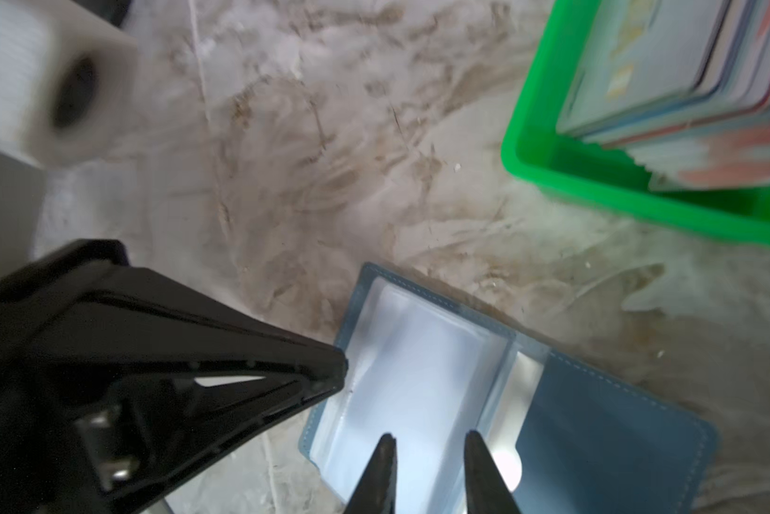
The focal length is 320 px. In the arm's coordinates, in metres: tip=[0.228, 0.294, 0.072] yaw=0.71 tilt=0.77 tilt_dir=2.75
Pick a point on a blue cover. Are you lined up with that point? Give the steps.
Blue cover: at (614, 451)
Going straight down, the gripper lands at: (474, 419)
Offset right in the picture ≈ 0.052 m
Offset up in the picture ≈ -0.006 m
Picture right, in the arm's axes = (cos(yaw), sin(yaw)) = (cos(0.71), sin(0.71)) = (0.758, 0.652)
Picture up, in the arm's axes = (-sin(yaw), cos(yaw)) = (-0.652, 0.758)
Move = offset right × picture right + offset up × picture up = 0.052 × (0.758, 0.652) + (-0.006) × (-0.652, 0.758) = (0.043, 0.029) m
New position = tip + move = (0.228, 0.294) + (0.043, 0.029) = (0.271, 0.323) m
Distance to move = √(0.043² + 0.029²) = 0.052 m
Lined up (within 0.02 m)? 0.052 ≥ 0.02, so no
